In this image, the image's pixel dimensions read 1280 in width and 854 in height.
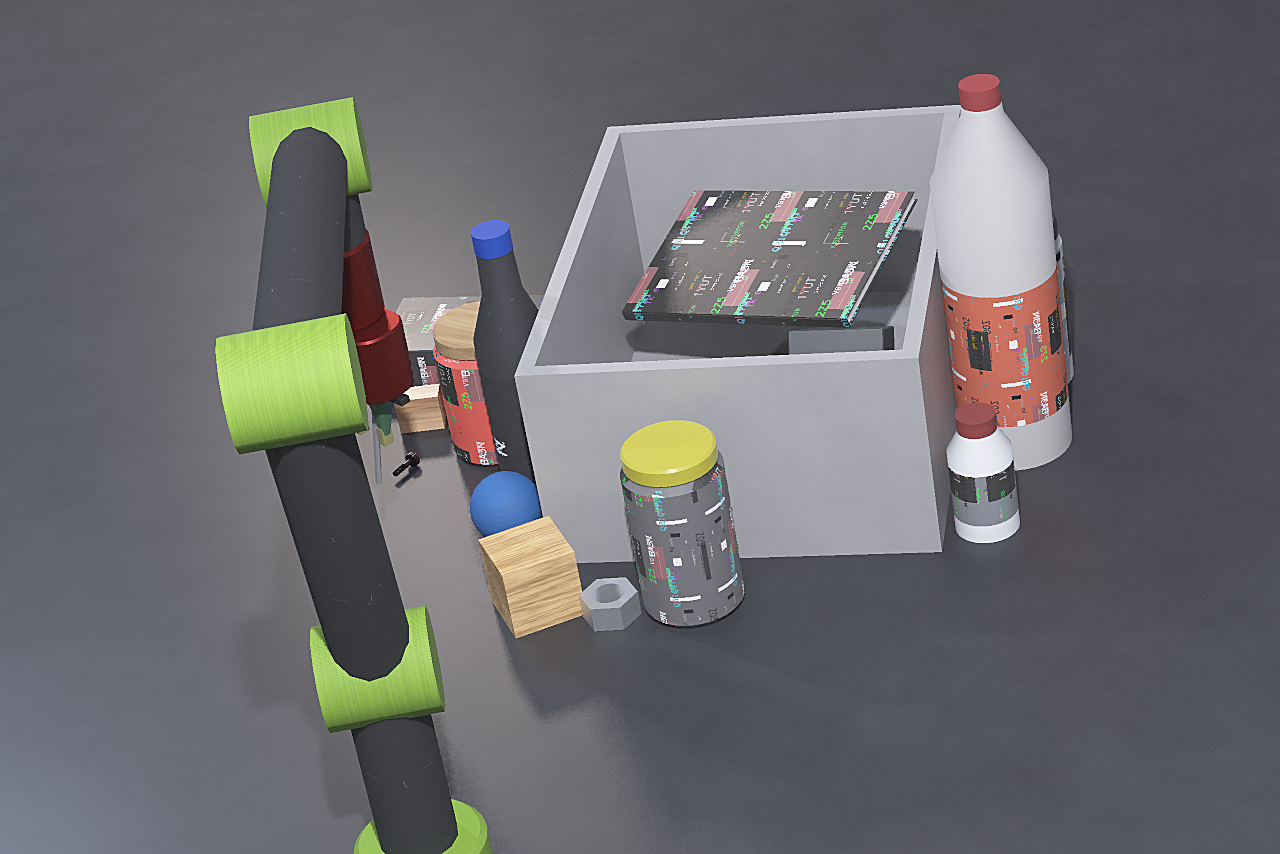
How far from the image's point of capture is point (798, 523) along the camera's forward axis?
89.41 inches

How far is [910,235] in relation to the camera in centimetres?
256.5

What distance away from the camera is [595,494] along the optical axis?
2287 millimetres

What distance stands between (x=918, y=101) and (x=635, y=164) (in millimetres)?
437

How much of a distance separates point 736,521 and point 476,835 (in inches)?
15.04

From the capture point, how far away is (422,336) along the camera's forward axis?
8.474 feet

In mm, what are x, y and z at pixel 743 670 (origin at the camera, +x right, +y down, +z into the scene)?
(74, 175, 2177)

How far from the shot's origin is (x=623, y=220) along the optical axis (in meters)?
2.56

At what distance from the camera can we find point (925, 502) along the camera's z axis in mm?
2242

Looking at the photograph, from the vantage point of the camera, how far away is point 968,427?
7.295 ft

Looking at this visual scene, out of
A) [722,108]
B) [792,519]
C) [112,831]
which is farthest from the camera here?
[722,108]

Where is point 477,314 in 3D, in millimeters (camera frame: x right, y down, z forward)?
(-131, -91, 2440)

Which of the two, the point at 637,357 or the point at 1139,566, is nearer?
the point at 1139,566

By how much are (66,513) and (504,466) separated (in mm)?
381

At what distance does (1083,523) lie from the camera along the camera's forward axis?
2267mm

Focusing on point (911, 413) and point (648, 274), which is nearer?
point (911, 413)

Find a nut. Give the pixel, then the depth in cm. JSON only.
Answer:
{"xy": [610, 604], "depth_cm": 223.6}

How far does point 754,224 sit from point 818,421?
308 millimetres
